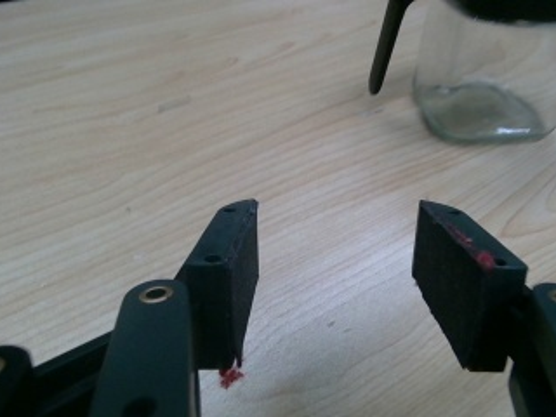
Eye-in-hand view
For this photo, is point (376,223) or point (113,353) closer to the camera? Point (113,353) is in front.
For this image, is point (296,183) less than 350 mm away from the camera? Yes.
How far away does point (344,310) sit from the point where this was shot? Roughly 142 mm from the viewpoint.
